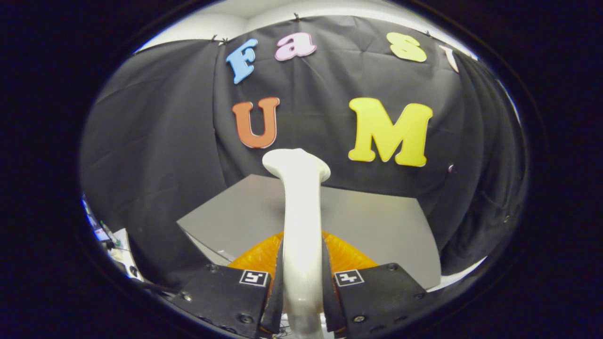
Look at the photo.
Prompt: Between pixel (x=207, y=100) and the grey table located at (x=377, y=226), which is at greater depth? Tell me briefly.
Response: As for pixel (x=207, y=100) and the grey table located at (x=377, y=226), the farther away is pixel (x=207, y=100).

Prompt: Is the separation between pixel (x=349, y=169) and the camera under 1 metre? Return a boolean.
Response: true

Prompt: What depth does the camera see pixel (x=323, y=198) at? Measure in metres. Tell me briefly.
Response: The camera sees pixel (x=323, y=198) at a depth of 0.392 metres.

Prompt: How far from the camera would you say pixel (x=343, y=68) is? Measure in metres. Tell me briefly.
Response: Pixel (x=343, y=68) has a depth from the camera of 0.482 metres.

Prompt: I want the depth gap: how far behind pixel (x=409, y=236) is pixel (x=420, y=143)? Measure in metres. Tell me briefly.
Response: Depth-wise, pixel (x=420, y=143) exceeds pixel (x=409, y=236) by 0.262 metres.

